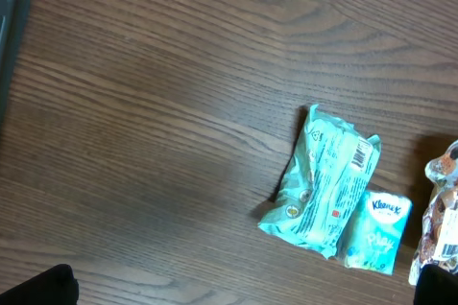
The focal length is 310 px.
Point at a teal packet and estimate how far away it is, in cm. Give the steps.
Location: (332, 163)
Edges: (295, 245), (348, 124)
Span in the image = √((348 - 295)² + (245 - 124)²) = 132 px
Actual span ≈ 11.9 cm
Distance from the camera = focal length × actual span / span in the image = 310 × 11.9 / 132 = 27.9 cm
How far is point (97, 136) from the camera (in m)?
0.279
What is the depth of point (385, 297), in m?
0.325
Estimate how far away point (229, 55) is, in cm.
27.7
